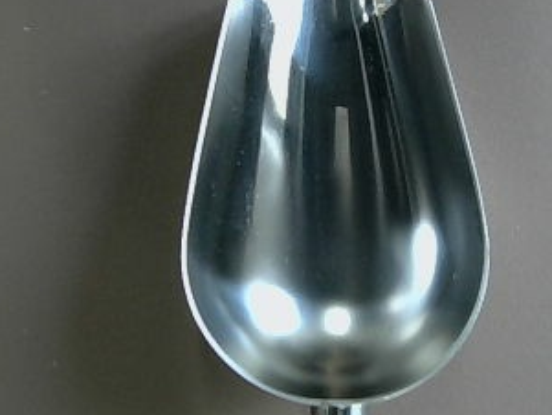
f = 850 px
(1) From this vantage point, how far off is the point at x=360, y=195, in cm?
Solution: Roughly 29.1 centimeters.
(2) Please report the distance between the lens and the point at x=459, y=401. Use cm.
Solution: That's 30.7 centimeters.
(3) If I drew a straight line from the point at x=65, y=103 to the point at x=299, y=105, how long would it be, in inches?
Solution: That's roughly 3.3 inches.
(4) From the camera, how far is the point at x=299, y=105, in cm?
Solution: Estimated at 29.5 centimeters.
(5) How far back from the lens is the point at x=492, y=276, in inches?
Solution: The point at x=492, y=276 sits about 12.1 inches away.
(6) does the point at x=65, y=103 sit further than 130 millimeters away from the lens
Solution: yep
